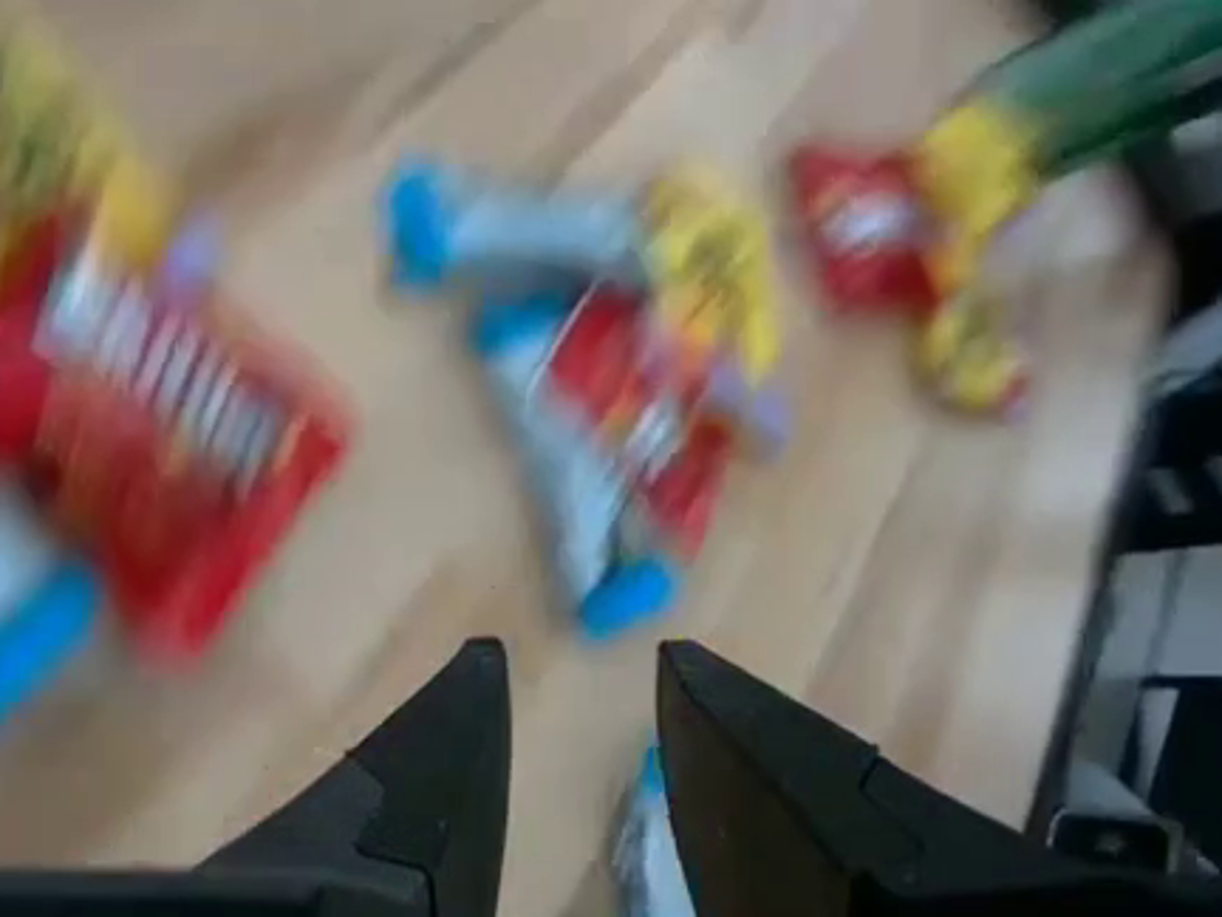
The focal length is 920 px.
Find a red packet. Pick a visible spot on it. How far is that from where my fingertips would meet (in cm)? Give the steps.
Where the fingertips would meet: pixel (588, 679), depth ≈ 11.0 cm
Red packet: pixel (864, 216), depth ≈ 35.1 cm
Ahead = object depth − fingertip depth = 35.1 − 11.0 = 24.1 cm
Right of the fingertips ≈ 12.9 cm
Down from the fingertips ≈ -13.6 cm
Distance = √(ahead² + right² + down²) = √(24.1² + 12.9² + (-13.6)²) = 30.5 cm
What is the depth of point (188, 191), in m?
0.210
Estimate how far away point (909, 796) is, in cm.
6.8
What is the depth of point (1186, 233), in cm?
57.3
